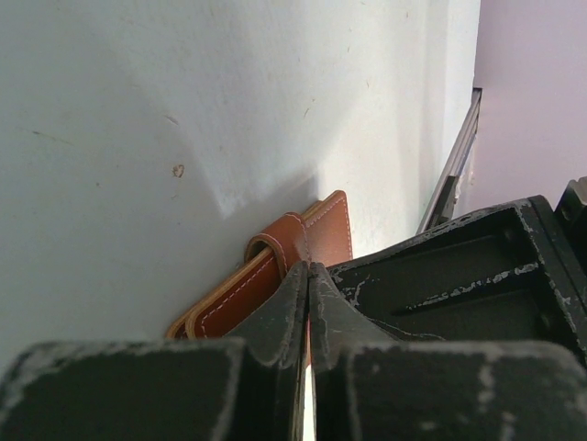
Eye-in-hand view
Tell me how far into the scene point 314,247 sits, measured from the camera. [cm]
~16.8 cm.
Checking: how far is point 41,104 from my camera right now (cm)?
~8.0 cm.
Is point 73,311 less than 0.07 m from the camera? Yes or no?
No.
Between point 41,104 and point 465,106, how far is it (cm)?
~55.7 cm.
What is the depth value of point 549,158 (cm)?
~64.3 cm.
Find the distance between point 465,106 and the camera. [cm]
~53.6 cm.
